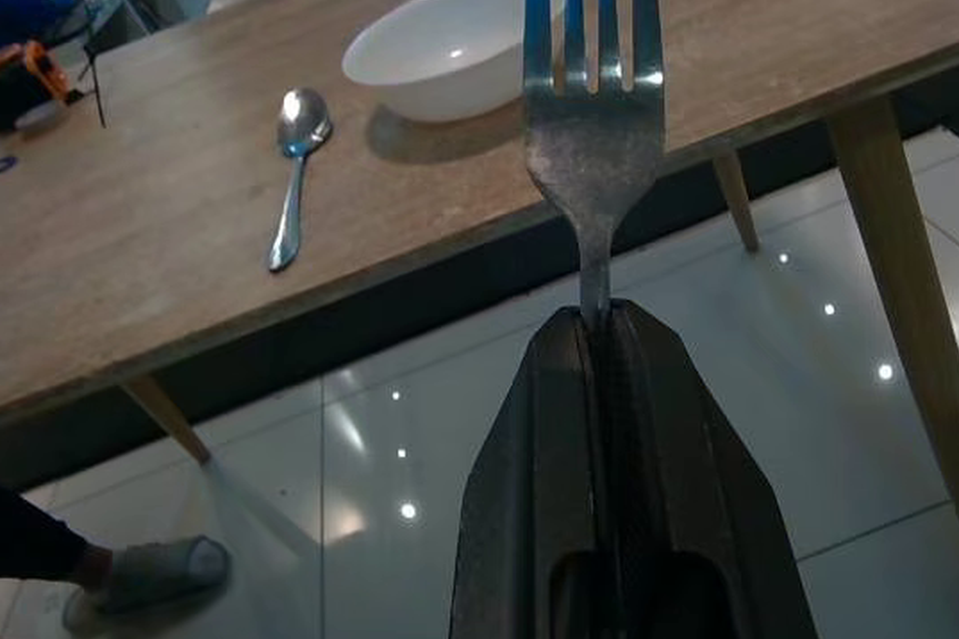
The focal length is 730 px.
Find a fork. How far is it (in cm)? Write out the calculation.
Location: (593, 145)
Edges: (526, 101), (663, 94)
Size in the image = sqrt((663 - 526)**2 + (101 - 94)**2) = 137 px
Actual size ~ 2.3 cm
Distance = focal length * actual size / size in the image = 730 * 2.3 / 137 = 12.3 cm
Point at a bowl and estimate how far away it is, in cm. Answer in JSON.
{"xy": [424, 50], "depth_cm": 47.2}
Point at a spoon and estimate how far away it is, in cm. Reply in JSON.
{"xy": [304, 118], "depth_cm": 46.8}
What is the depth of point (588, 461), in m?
0.073
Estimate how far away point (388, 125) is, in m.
0.451
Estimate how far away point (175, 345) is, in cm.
34.8
